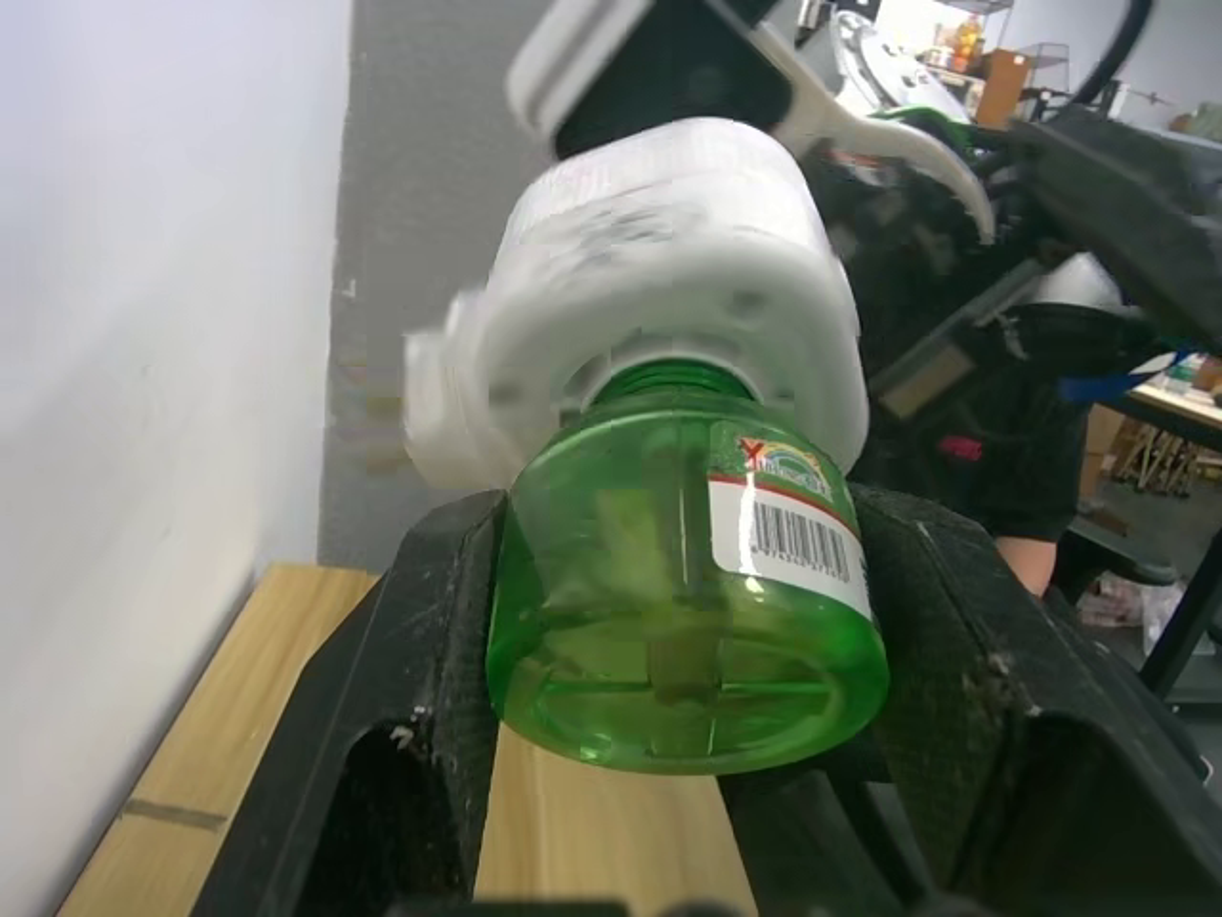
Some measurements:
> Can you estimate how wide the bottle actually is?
4cm
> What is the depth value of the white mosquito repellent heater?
9cm
